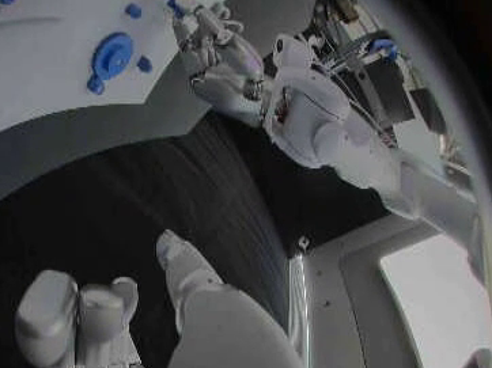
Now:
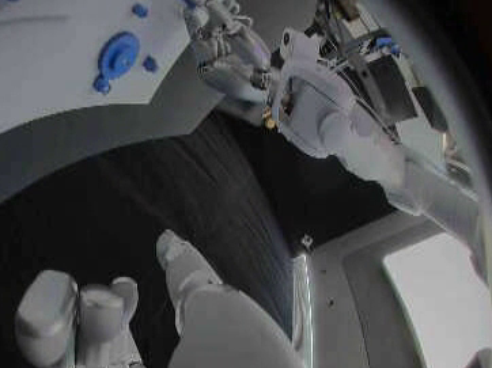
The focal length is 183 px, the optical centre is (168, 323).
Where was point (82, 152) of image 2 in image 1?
[78, 152]
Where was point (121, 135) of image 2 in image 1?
[117, 135]
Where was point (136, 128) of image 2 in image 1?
[132, 128]
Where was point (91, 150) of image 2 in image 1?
[87, 149]
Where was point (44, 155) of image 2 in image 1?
[40, 154]
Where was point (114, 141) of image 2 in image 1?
[111, 141]
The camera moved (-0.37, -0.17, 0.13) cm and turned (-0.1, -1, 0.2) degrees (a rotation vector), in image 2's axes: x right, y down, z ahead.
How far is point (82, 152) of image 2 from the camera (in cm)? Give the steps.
In image 1: (78, 152)
Lens distortion: too large to triangulate
Depth by eye: about 25.9 cm
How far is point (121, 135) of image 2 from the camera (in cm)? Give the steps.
In image 1: (117, 135)
Lens distortion: too large to triangulate
Depth by eye: about 30.5 cm
